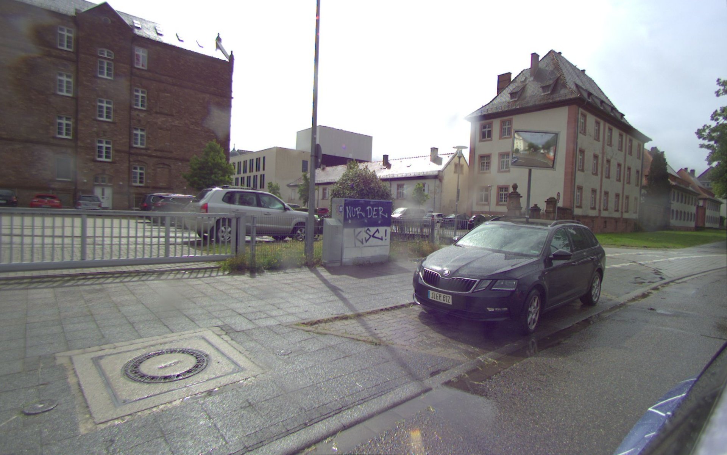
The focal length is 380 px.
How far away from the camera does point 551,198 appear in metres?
31.2

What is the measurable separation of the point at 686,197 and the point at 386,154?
54077 mm

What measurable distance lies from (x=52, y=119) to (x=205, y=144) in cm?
1339

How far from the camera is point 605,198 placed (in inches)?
1532

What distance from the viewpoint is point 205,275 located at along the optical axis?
7222mm

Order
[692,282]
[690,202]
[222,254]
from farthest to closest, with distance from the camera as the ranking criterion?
[690,202]
[692,282]
[222,254]

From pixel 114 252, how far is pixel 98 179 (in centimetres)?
3437

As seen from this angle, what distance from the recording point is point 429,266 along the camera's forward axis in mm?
5365

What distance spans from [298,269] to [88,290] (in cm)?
382

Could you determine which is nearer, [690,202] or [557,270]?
[557,270]

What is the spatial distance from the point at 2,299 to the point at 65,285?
0.89 m

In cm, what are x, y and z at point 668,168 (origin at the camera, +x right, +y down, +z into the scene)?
(4720, -798, 5735)

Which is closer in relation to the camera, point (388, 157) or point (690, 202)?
point (388, 157)

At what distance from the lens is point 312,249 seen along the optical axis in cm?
909

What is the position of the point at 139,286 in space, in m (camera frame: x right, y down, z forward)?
(-3.58, 0.99, 6.14)

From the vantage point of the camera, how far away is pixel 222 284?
6.54 metres

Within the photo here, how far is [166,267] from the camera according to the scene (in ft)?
25.0

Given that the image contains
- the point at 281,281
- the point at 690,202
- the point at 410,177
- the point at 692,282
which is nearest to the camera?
the point at 281,281

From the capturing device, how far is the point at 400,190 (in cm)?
5054

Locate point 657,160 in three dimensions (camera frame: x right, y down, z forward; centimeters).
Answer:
(4588, -923, 5776)

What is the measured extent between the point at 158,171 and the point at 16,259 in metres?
36.5

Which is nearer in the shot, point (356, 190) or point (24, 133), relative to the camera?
point (356, 190)

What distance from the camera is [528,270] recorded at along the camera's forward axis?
16.4 ft
